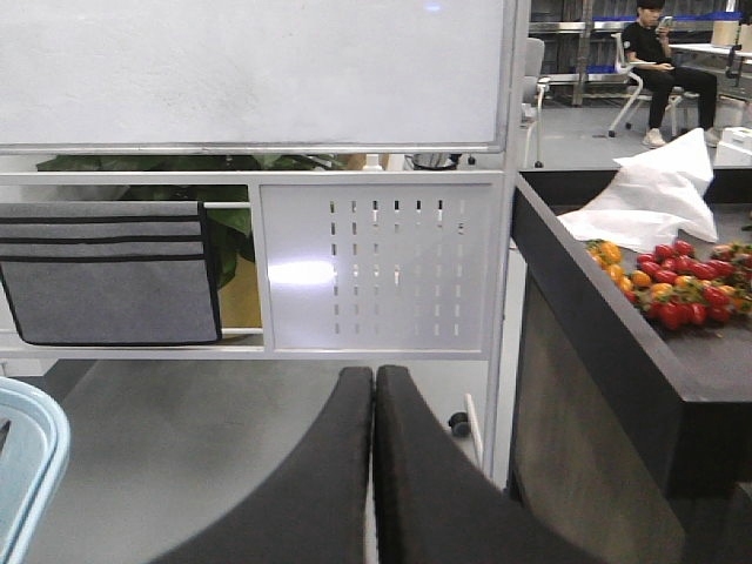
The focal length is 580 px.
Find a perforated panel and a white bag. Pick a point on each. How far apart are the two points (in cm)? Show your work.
Perforated panel: at (376, 264), depth ≈ 112.5 cm
White bag: at (653, 194), depth ≈ 105.8 cm
Gap in the image plane ≈ 51.9 cm
Depth gap = 112.5 - 105.8 = 6.7 cm
Distance = √(gap in the image plane² + depth gap²) = √(51.9² + 6.7²) = 52.3 cm
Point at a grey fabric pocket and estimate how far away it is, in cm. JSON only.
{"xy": [113, 270], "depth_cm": 111.8}
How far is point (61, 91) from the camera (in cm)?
100.1
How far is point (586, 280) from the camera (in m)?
0.689
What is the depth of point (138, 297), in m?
1.140
